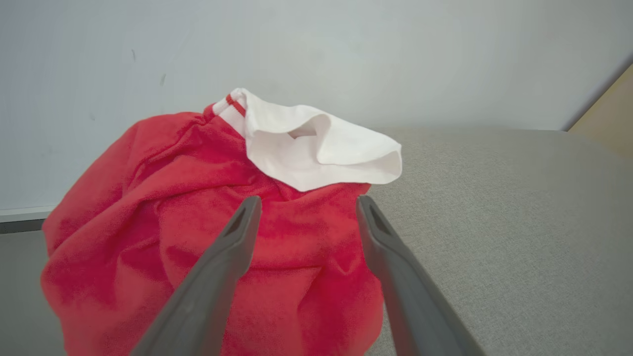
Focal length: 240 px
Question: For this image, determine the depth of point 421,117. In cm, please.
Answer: 53.5 cm

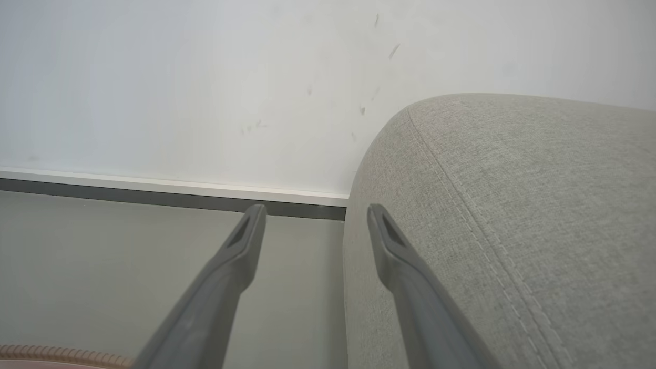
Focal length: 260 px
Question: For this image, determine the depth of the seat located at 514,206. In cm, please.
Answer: 12.7 cm

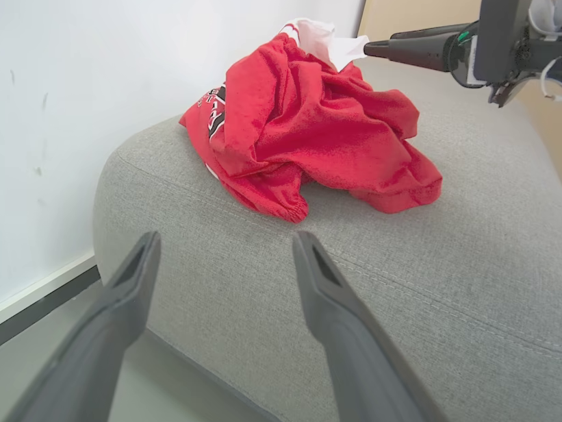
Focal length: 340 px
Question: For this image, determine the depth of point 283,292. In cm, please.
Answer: 30.1 cm

